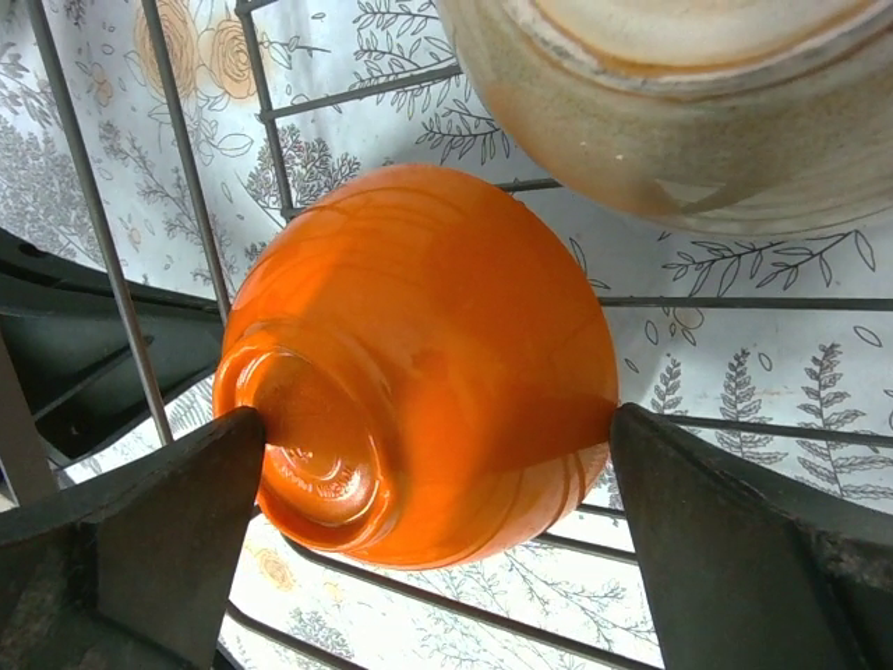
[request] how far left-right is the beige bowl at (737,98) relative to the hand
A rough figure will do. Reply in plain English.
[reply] Estimate: 35 millimeters to the right.
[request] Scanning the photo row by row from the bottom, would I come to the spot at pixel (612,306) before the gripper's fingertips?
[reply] No.
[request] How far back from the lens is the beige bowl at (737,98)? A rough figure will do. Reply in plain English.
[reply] That's 68 millimeters.
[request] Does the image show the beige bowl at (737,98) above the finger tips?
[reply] Yes.
